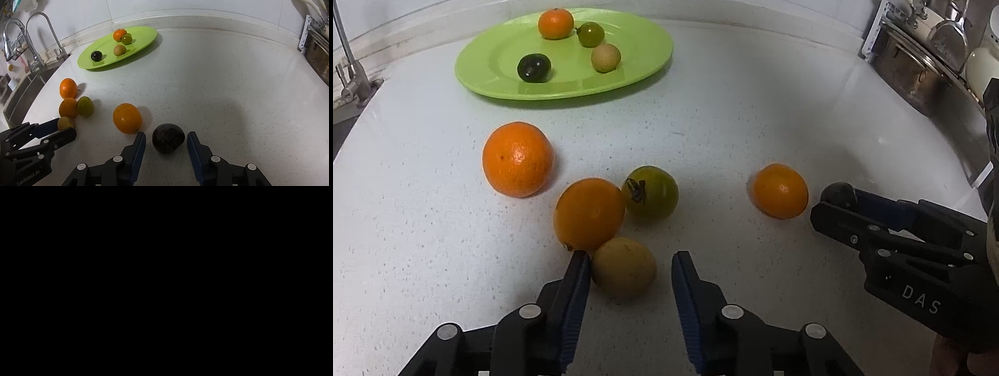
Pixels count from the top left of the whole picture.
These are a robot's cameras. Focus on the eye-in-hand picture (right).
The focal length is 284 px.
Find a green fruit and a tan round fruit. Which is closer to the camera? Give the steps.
Green fruit: at (650, 192), depth ≈ 13.6 cm
Tan round fruit: at (624, 266), depth ≈ 11.1 cm
Comparison: 11.1 < 13.6
Answer: tan round fruit
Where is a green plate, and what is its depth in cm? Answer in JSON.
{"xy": [649, 57], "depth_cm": 24.3}
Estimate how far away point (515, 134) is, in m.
0.14
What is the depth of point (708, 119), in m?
0.21
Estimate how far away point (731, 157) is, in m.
0.19
